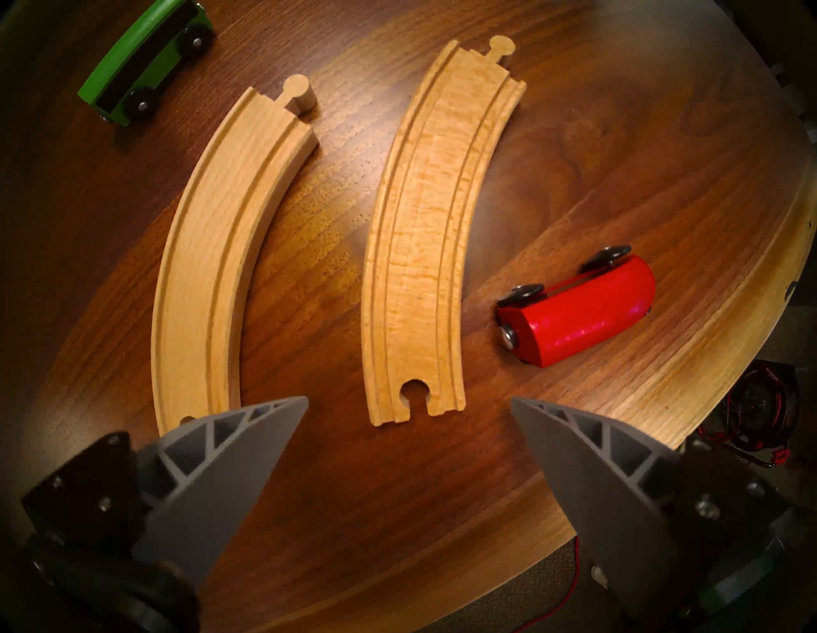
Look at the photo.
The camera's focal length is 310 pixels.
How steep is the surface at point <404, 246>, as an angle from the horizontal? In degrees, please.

approx. 1 deg

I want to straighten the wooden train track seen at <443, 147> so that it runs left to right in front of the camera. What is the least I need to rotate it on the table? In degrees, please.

approx. 79 deg

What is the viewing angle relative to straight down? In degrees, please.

approx. 2 deg

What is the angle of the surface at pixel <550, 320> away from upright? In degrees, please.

approx. 74 deg

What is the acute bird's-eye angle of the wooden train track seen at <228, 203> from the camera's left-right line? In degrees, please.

approx. 72 deg

